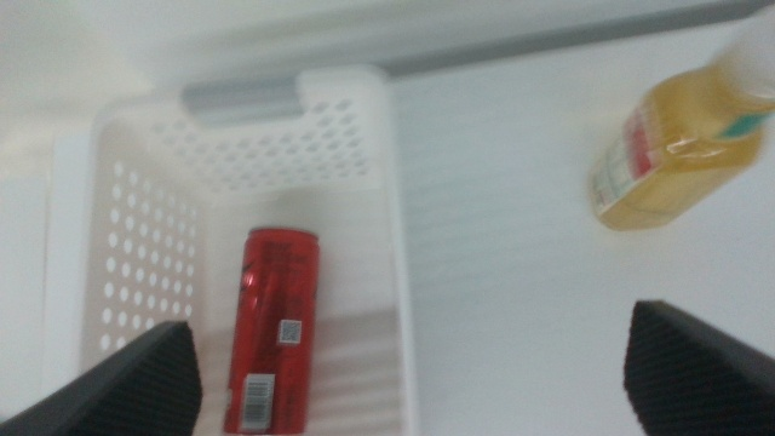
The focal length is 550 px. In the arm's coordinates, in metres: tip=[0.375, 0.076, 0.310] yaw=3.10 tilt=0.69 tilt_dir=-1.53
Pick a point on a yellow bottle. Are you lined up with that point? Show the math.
Yellow bottle: pixel (678, 153)
Where the gripper would land if lowered straight down: (434, 377)
Offset right in the image ~ 0.146 m
Offset up in the image ~ 0.111 m
Image right, in the arm's axes = (cos(yaw), sin(yaw)) = (cos(3.10), sin(3.10)) = (-0.999, 0.042)
Image up, in the arm's axes = (-sin(yaw), cos(yaw)) = (-0.042, -0.999)
Move = offset right * image right + offset up * image up = 0.146 * (-0.999, 0.042) + 0.111 * (-0.042, -0.999) = (-0.151, -0.105) m
Target = tip + move = (0.375, 0.076) + (-0.151, -0.105) = (0.224, -0.029) m
Distance to move = sqrt((-0.151)**2 + (-0.105)**2) = 0.184 m
Lined up (within 0.02 m)? 0.184 >= 0.02, so no
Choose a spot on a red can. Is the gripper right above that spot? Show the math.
Red can: pixel (273, 330)
Where the gripper would land if lowered straight down: (434, 377)
Offset right in the image ~ -0.103 m
Offset up in the image ~ 0.034 m
Image right, in the arm's axes = (cos(yaw), sin(yaw)) = (cos(3.10), sin(3.10)) = (-0.999, 0.042)
Image up, in the arm's axes = (-sin(yaw), cos(yaw)) = (-0.042, -0.999)
Move = offset right * image right + offset up * image up = -0.103 * (-0.999, 0.042) + 0.034 * (-0.042, -0.999) = (0.101, -0.038) m
Target = tip + move = (0.375, 0.076) + (0.101, -0.038) = (0.476, 0.038) m
Distance to move = sqrt(0.101**2 + (-0.038)**2) = 0.108 m
Lined up (within 0.02 m)? 0.108 >= 0.02, so no
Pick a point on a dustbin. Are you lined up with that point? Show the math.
Dustbin: pixel (281, 153)
Where the gripper would land if lowered straight down: (434, 377)
Offset right in the image ~ -0.099 m
Offset up in the image ~ 0.159 m
Image right, in the arm's axes = (cos(yaw), sin(yaw)) = (cos(3.10), sin(3.10)) = (-0.999, 0.042)
Image up, in the arm's axes = (-sin(yaw), cos(yaw)) = (-0.042, -0.999)
Move = offset right * image right + offset up * image up = -0.099 * (-0.999, 0.042) + 0.159 * (-0.042, -0.999) = (0.092, -0.163) m
Target = tip + move = (0.375, 0.076) + (0.092, -0.163) = (0.467, -0.087) m
Distance to move = sqrt(0.092**2 + (-0.163)**2) = 0.187 m
Lined up (within 0.02 m)? 0.187 >= 0.02, so no
